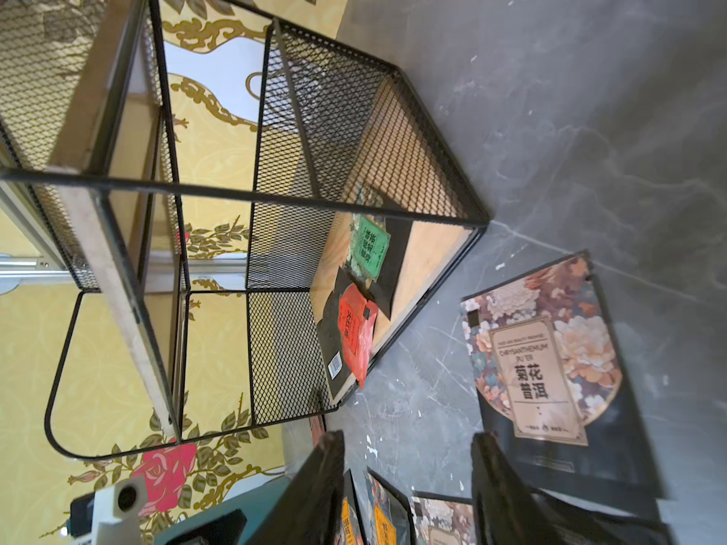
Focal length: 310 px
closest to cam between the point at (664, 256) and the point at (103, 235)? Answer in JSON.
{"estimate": "point at (664, 256)"}
